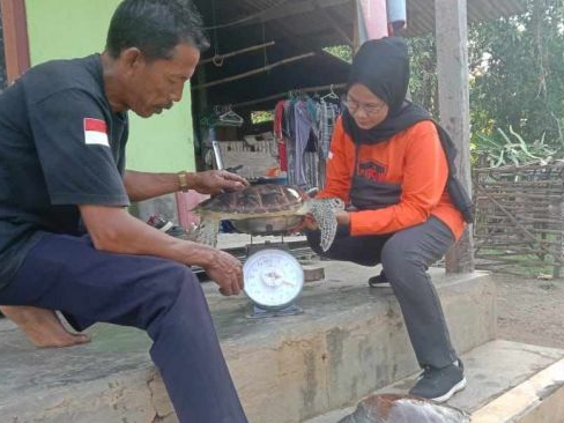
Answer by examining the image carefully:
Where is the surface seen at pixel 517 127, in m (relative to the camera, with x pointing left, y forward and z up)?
(-5.72, 13.54, 2.04)

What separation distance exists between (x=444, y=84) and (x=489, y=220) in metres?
5.79

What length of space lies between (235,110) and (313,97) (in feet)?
4.41

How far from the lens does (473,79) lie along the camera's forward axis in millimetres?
14081

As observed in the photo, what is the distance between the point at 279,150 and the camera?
23.0 feet

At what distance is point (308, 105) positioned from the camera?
6930 millimetres

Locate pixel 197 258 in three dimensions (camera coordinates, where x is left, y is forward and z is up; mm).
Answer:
(277, 1877, -153)

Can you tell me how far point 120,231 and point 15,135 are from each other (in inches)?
18.7

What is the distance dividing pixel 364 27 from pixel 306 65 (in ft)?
12.9

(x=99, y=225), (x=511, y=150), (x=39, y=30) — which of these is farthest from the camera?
(x=511, y=150)

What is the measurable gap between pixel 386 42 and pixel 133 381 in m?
1.90

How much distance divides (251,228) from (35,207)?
877 millimetres

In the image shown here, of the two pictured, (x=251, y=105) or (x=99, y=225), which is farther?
(x=251, y=105)

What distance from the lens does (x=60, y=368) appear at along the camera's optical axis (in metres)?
2.00

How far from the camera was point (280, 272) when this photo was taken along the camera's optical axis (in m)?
2.54

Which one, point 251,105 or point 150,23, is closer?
point 150,23

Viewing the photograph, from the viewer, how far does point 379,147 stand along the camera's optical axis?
9.60ft

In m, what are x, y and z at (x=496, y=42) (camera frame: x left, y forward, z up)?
(-4.98, 12.95, 3.93)

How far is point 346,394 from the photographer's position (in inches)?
107

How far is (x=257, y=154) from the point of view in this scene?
713cm

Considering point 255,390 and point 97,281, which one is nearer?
point 97,281

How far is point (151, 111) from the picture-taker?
2049 mm

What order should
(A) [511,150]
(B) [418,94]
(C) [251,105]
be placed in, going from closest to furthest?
(C) [251,105] → (A) [511,150] → (B) [418,94]
